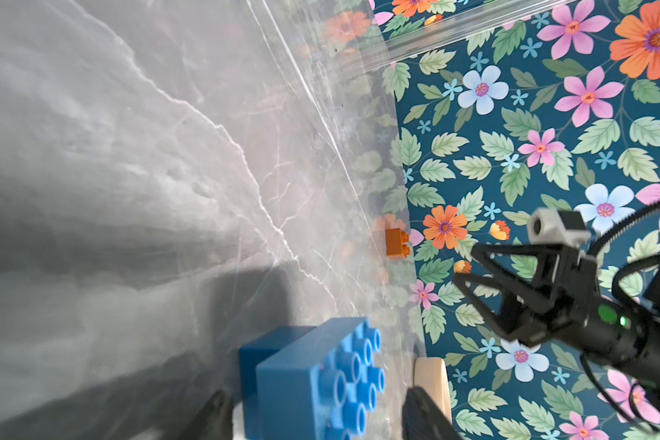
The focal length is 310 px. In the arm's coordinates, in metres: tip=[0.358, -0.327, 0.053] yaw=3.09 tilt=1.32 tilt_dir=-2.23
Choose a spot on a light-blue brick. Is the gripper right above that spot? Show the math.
Light-blue brick: pixel (309, 408)
Spot straight below the gripper: (325, 402)
Gap right in the picture ≈ -0.015 m
Gap up in the picture ≈ -0.001 m
Picture right, in the arm's axes = (cos(yaw), sin(yaw)) = (cos(3.09), sin(3.09)) = (-0.999, 0.052)
Picture up, in the arm's axes = (-sin(yaw), cos(yaw)) = (-0.052, -0.999)
Move = gap right × picture right + gap up × picture up = -0.015 × (-0.999, 0.052) + (-0.001) × (-0.052, -0.999) = (0.015, 0.000) m
New position = tip + move = (0.358, -0.327) + (0.015, 0.000) = (0.373, -0.327) m
Distance to move = √(0.015² + 0.000²) = 0.015 m
Lined up (within 0.02 m)? 0.015 < 0.02, so yes
